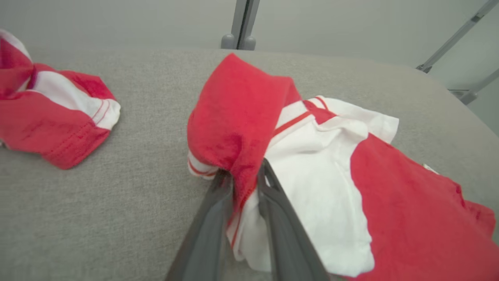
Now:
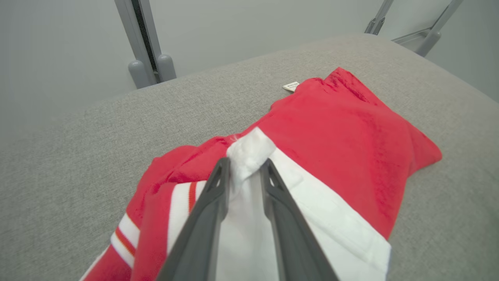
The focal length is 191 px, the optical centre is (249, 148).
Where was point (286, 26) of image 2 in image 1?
[350, 47]
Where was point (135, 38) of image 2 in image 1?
[238, 16]
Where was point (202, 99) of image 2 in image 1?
[308, 68]
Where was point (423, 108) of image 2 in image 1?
[453, 127]
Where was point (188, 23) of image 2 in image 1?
[280, 18]
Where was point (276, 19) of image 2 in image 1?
[345, 38]
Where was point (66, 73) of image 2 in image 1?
[179, 24]
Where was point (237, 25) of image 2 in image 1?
[314, 32]
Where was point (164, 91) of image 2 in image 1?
[280, 56]
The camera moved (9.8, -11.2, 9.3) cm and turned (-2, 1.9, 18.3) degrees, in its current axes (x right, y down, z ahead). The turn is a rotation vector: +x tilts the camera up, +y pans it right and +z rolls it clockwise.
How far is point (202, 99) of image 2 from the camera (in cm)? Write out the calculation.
In image 1: (308, 68)
Lens distortion: small
Corrected for the turn = (308, 68) rotated by (2, -1.9, -18.3) degrees = (273, 47)
Disparity in x = 273 - 202 = 71 px
Pixels from centre = 273 - 249 = 24 px
Depth = (focal length * move right - pixels from centre * move ahead) / disparity = (191 * 9.8 - 24 * 9.3) / 71 = (1871.8 - 223.2) / 71 = 1648.6 / 71 = 23.2 cm
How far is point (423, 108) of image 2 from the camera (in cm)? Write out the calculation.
In image 1: (453, 127)
Lens distortion: too large to triangulate
Depth by eye ~ 25.5 cm
